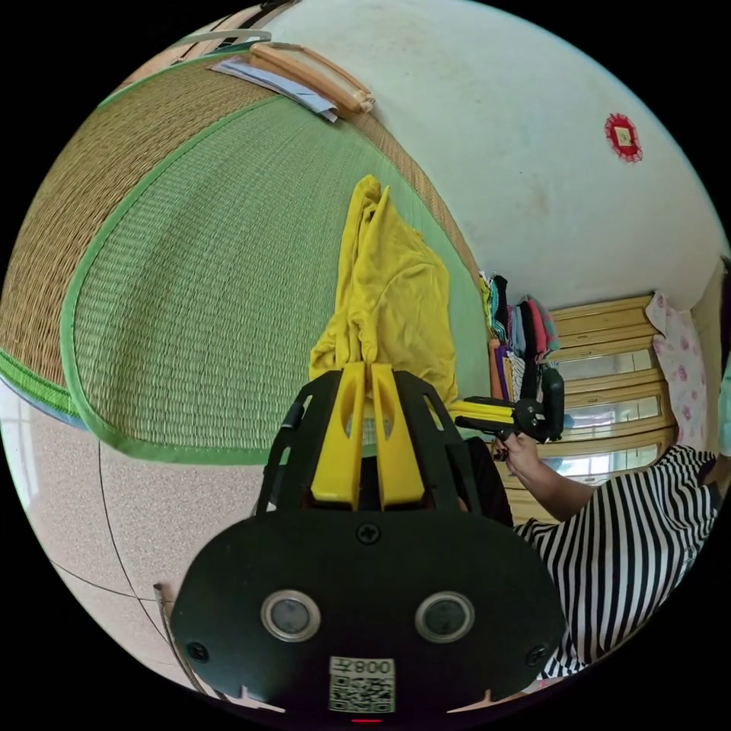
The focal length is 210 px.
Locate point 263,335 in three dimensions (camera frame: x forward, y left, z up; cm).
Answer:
(18.0, 9.5, 3.4)

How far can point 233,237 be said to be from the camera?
158 mm

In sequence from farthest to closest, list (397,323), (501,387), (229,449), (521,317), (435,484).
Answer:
(521,317) → (501,387) → (397,323) → (229,449) → (435,484)

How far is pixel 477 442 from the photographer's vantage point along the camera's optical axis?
635 mm

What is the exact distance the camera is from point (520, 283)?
1.214 metres

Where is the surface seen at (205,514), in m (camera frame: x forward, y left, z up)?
(0.499, 0.548, -0.475)

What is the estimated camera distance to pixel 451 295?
0.593 meters

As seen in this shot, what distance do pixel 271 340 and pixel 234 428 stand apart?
84mm

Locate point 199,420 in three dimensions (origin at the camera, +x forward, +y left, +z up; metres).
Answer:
(0.129, 0.126, -0.036)

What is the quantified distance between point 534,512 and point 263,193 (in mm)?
2205

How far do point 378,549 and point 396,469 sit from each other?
29mm

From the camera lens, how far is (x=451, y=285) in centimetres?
61.8

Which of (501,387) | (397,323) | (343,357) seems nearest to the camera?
(343,357)

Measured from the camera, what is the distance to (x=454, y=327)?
0.566 meters

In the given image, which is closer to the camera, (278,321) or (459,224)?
(278,321)

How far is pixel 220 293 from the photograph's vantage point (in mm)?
150

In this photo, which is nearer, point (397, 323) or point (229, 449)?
point (229, 449)

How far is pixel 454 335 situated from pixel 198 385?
0.580m

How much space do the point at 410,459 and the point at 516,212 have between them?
130.7cm

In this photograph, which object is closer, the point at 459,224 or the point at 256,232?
the point at 256,232

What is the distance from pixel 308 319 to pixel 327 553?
213 mm

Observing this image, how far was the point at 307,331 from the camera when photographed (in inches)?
8.59

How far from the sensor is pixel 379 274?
0.287 m
